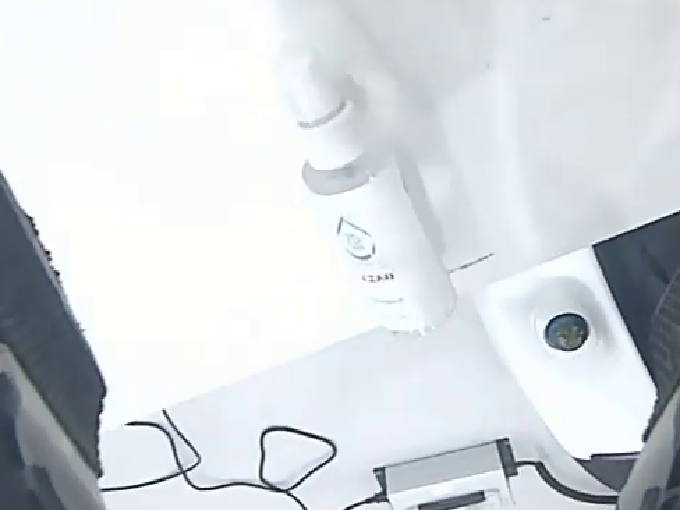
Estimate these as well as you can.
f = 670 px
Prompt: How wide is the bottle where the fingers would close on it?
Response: That'd be about 3.7 centimeters.

